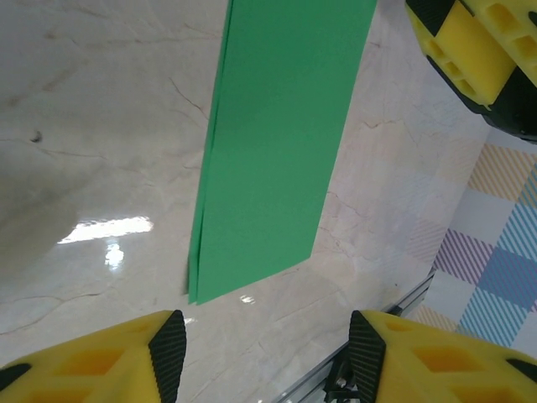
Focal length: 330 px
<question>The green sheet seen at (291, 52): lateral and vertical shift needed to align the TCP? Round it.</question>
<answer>1 centimeter right and 7 centimeters up.</answer>
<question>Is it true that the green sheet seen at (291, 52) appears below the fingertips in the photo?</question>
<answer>No.</answer>
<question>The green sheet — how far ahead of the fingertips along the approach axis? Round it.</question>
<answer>Estimated 9 centimeters.</answer>
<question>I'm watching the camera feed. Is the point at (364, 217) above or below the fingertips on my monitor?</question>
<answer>The point at (364, 217) appears above the fingertips in the image.</answer>
